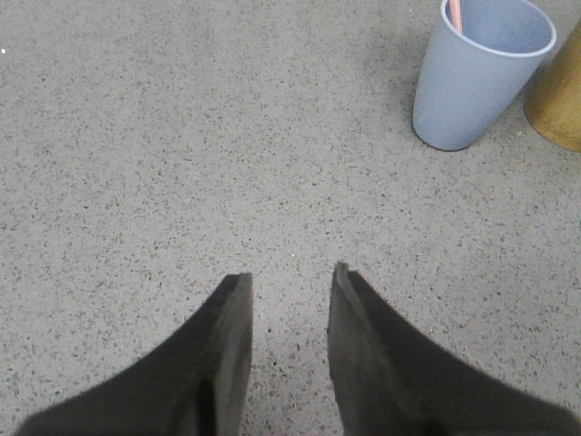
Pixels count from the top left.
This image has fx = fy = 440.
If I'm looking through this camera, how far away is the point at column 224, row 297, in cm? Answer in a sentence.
In camera coordinates, the point at column 224, row 297 has a depth of 10.2 cm.

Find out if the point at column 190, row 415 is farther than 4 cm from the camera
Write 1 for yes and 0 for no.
1

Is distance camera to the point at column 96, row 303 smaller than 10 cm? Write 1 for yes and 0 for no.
0

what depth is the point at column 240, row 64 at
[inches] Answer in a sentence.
The point at column 240, row 64 sits 16.3 in from the camera.

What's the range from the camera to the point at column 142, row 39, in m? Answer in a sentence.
Relative to the camera, the point at column 142, row 39 sits at a depth of 0.424 m.

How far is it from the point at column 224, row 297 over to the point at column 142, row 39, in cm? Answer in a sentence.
distance from the point at column 224, row 297 to the point at column 142, row 39 is roughly 38.6 cm

